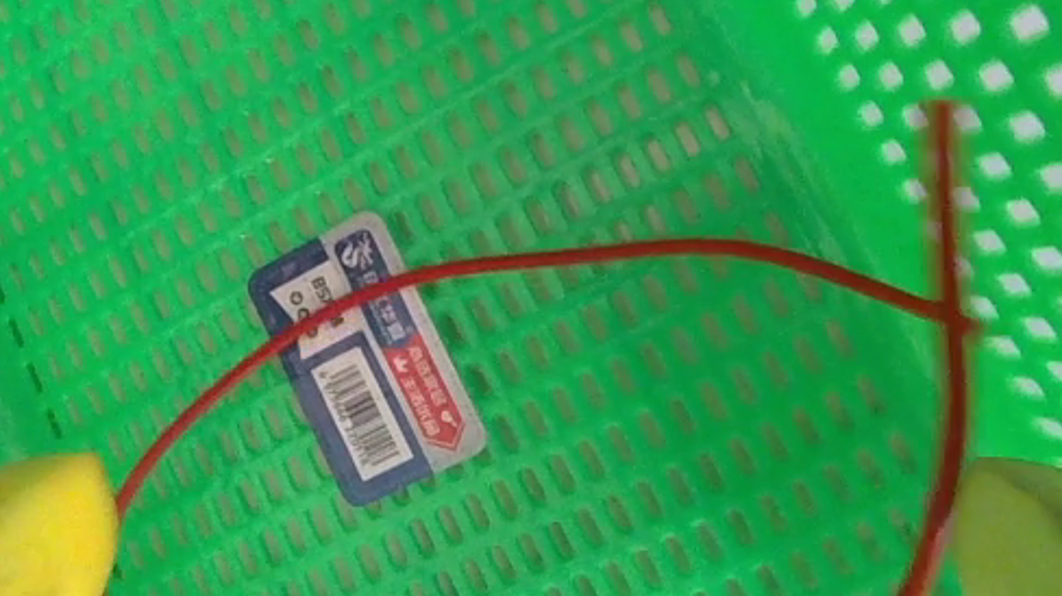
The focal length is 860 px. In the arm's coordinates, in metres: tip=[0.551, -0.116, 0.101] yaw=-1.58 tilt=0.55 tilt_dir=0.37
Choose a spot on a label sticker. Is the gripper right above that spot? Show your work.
Label sticker: at (379, 386)
Going straight down, the gripper lands at: (617, 384)
Error right in the image ≈ -0.049 m
Error up in the image ≈ -0.002 m
Image right, in the arm's axes = (cos(yaw), sin(yaw)) = (cos(-1.58), sin(-1.58)) = (-0.009, -1.000)
Image up, in the arm's axes = (-sin(yaw), cos(yaw)) = (1.000, -0.009)
Move = error right * image right + error up * image up = -0.049 * (-0.009, -1.000) + (-0.002) * (1.000, -0.009) = (-0.002, 0.049) m
Goal = tip + move = (0.551, -0.116) + (-0.002, 0.049) = (0.549, -0.067) m
Length of the move = sqrt((-0.002)^2 + 0.049^2) = 0.049 m
Lined up (within 0.02 m)? 0.049 >= 0.02, so no
